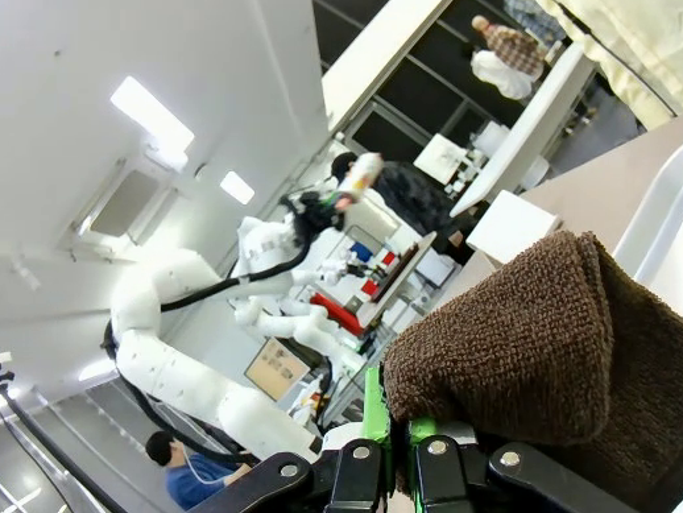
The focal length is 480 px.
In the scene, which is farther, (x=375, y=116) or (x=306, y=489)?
(x=375, y=116)

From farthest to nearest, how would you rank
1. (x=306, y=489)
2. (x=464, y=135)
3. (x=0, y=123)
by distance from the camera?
(x=464, y=135), (x=0, y=123), (x=306, y=489)

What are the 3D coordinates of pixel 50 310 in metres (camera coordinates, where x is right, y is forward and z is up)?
(-2.015, 2.917, -0.382)

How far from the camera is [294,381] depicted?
318.4 cm

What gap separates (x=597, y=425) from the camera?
0.10m

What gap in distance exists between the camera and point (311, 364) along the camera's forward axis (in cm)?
313.3

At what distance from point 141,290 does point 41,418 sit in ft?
10.71

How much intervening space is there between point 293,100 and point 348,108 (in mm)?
1639

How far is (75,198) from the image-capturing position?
2.48 m

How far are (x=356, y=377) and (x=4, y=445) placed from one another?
2.61 meters

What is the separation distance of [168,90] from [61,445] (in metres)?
2.81

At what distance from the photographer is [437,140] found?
16.668ft

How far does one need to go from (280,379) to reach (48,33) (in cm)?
252.8

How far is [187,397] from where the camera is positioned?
89.7 cm

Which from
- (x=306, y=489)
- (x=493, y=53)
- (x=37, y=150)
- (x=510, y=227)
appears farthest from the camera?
(x=493, y=53)

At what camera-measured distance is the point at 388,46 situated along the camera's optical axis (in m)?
5.82

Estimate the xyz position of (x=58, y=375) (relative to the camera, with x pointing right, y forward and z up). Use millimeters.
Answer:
(-2441, 3597, -1044)

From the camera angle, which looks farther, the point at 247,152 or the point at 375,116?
the point at 375,116

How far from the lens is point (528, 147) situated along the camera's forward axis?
182.9 centimetres

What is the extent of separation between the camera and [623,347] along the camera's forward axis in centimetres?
11.6

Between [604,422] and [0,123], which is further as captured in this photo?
[0,123]

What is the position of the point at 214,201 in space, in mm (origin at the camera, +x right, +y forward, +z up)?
(-1191, 4395, 523)

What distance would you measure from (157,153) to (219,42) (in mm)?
840
